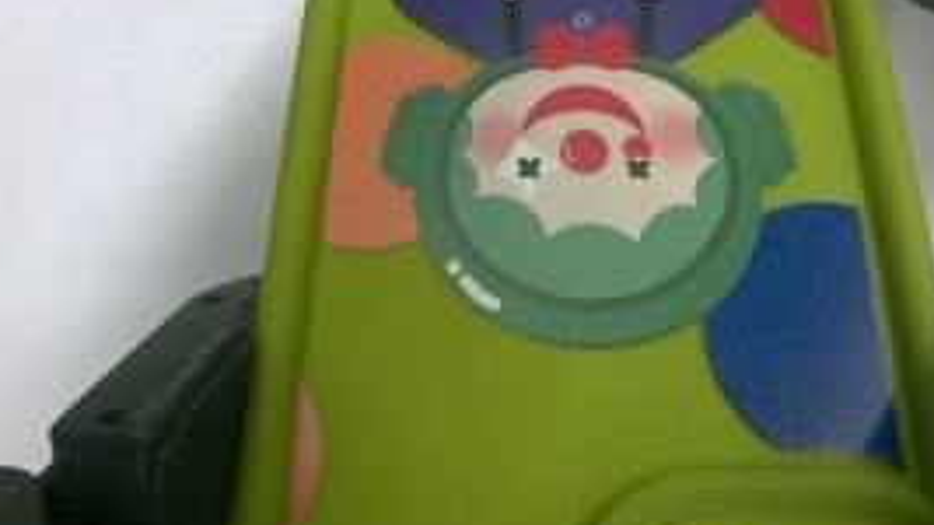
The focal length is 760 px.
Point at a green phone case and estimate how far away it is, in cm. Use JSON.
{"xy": [610, 470], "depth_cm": 7.1}
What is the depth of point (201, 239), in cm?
18.0
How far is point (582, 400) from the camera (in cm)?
7.3
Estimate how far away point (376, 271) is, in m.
0.080
